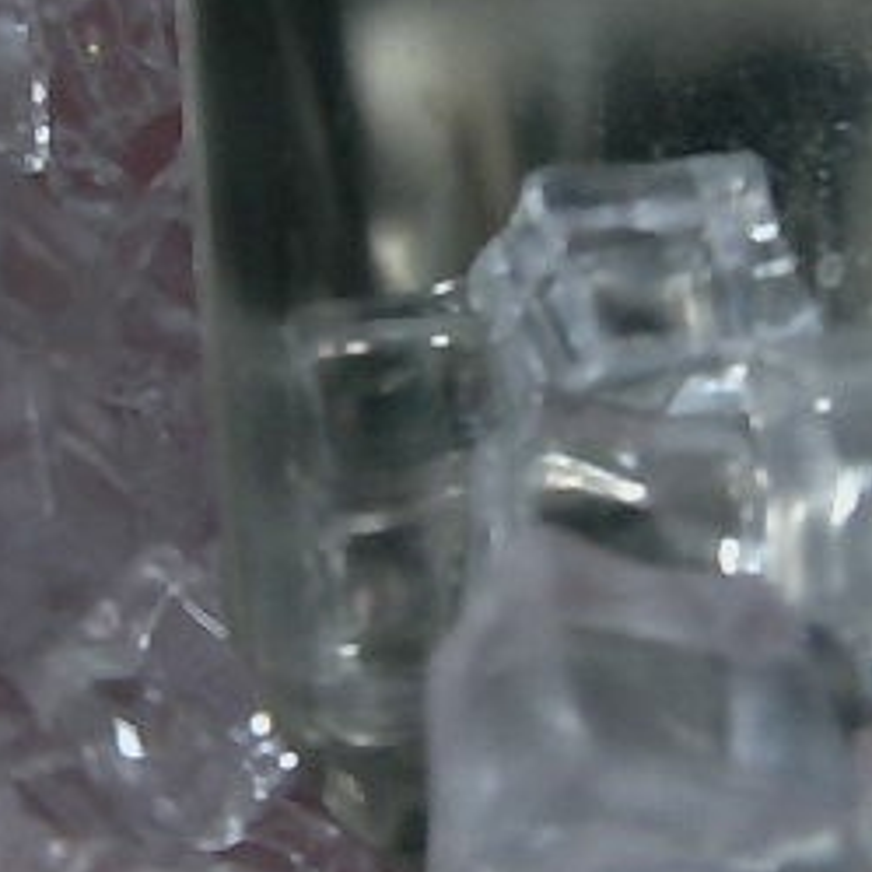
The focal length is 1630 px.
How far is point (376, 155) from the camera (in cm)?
17.0
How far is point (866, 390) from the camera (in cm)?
13.5
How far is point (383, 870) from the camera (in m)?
0.120
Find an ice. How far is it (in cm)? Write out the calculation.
Location: (712, 810)
Edge pixels: (429, 701), (844, 768)
Size in the image = √((844 - 429)² + (768 - 701)²) = 420 px
True size ≈ 2.8 cm
Distance from the camera = focal length · true size / size in the image = 1630 · 2.8 / 420 = 10.9 cm
